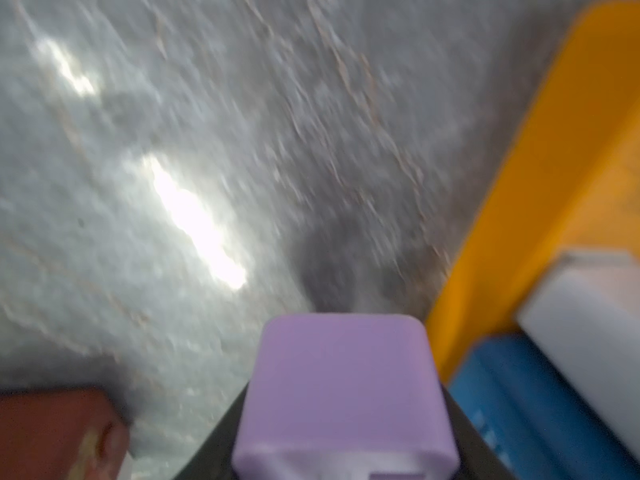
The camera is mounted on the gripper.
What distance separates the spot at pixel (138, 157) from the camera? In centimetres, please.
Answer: 8.2 centimetres
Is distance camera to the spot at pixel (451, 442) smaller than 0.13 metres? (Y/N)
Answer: Y
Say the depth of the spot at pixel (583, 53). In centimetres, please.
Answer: 7.1 centimetres
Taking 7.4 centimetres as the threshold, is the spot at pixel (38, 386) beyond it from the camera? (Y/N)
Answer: Y
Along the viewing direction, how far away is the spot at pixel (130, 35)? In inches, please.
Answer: 2.6 inches
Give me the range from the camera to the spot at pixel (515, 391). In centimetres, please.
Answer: 8.3 centimetres
